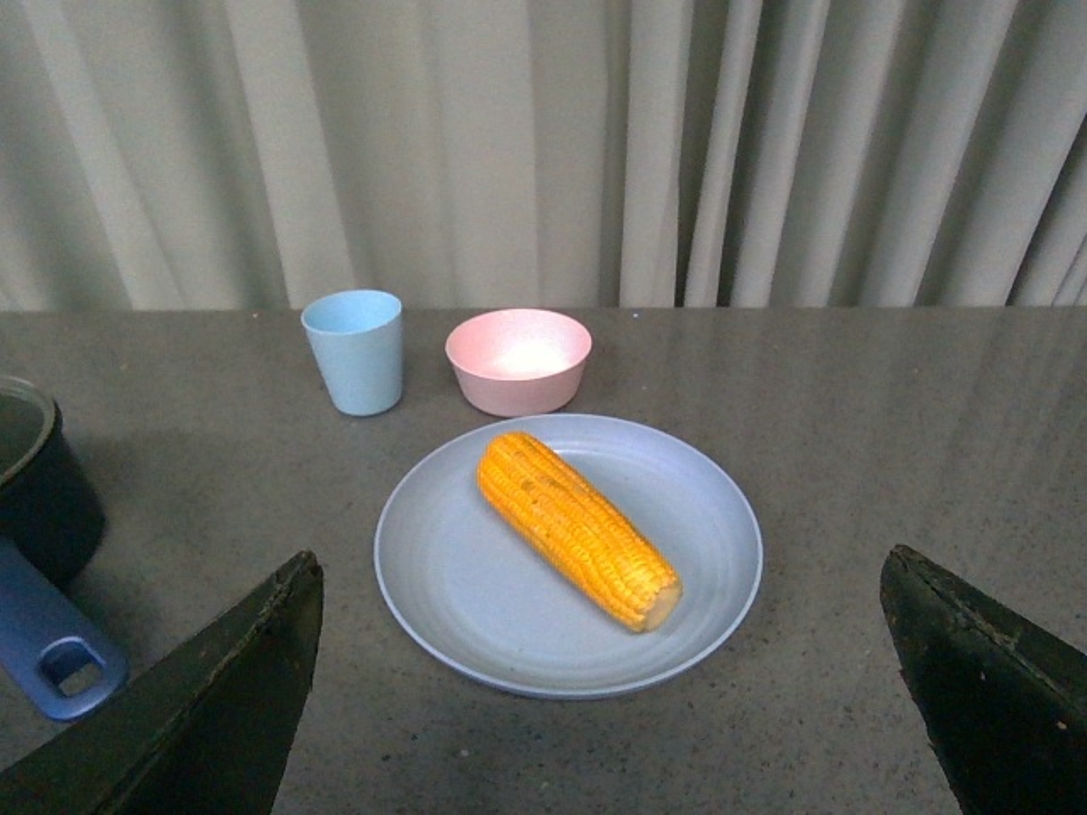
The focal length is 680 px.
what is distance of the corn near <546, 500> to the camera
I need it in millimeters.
That's 386 mm.

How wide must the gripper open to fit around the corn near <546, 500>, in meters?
I'd say 0.046 m.

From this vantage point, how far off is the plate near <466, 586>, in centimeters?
Approximately 38.8 cm.

